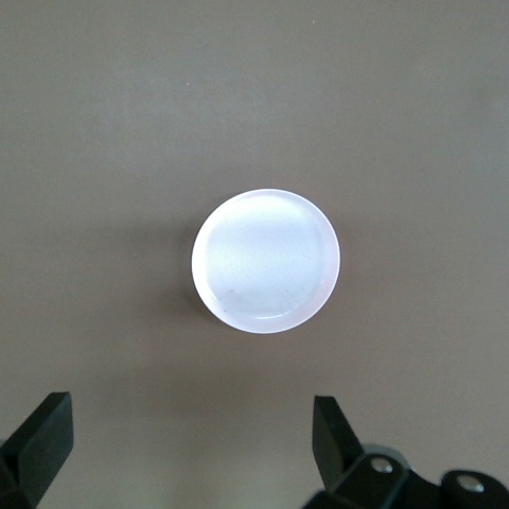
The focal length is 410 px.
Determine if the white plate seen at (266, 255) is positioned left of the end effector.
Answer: No
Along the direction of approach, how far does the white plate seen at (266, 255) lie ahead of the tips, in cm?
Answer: 36.6 cm along the approach axis.
